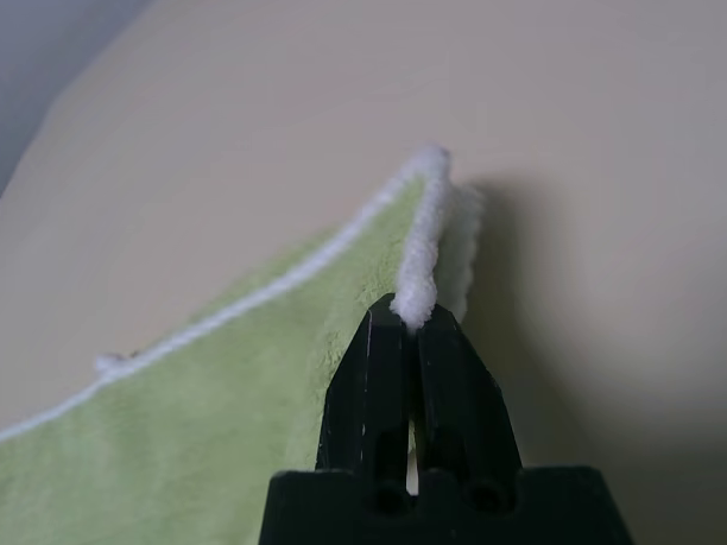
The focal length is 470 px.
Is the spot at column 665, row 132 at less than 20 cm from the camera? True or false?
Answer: true
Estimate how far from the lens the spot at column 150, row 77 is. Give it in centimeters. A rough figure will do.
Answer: approximately 62 cm
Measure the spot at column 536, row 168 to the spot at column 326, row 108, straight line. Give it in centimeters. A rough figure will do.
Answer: approximately 15 cm
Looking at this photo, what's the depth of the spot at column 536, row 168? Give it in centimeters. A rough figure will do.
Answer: approximately 16 cm
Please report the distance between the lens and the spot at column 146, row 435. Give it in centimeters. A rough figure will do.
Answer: approximately 20 cm
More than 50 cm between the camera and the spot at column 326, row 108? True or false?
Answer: false
